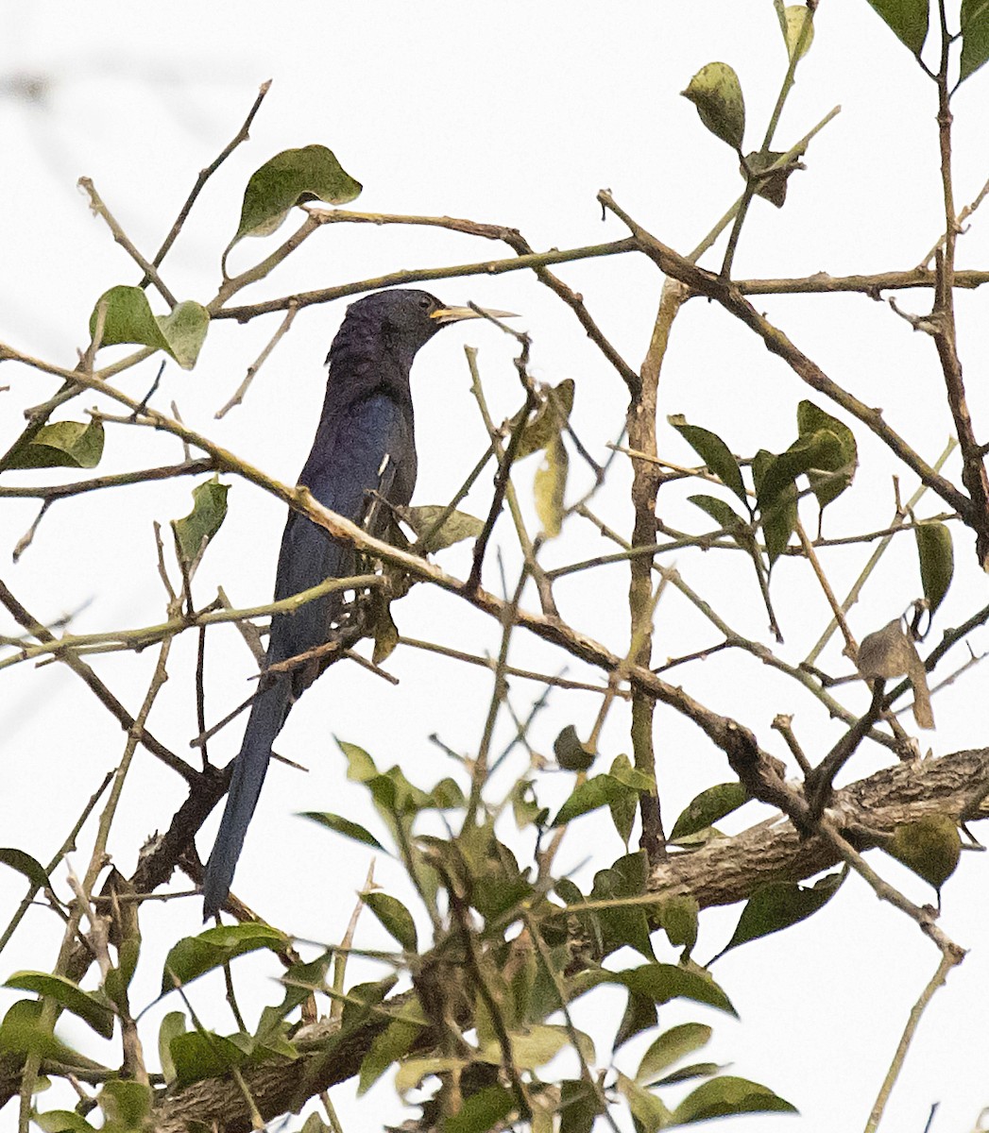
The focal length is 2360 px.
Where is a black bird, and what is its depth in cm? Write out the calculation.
Location: (344, 489)
Edges: (208, 916), (407, 295)
Size in the image = sqrt((407 - 208)^2 + (916 - 295)^2) = 652 px
Real size ≈ 21.5 cm
Depth = focal length * real size / size in the image = 2360 * 21.5 / 652 = 77.8 cm
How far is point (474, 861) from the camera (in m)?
0.410
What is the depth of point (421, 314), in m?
0.864
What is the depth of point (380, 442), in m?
0.781
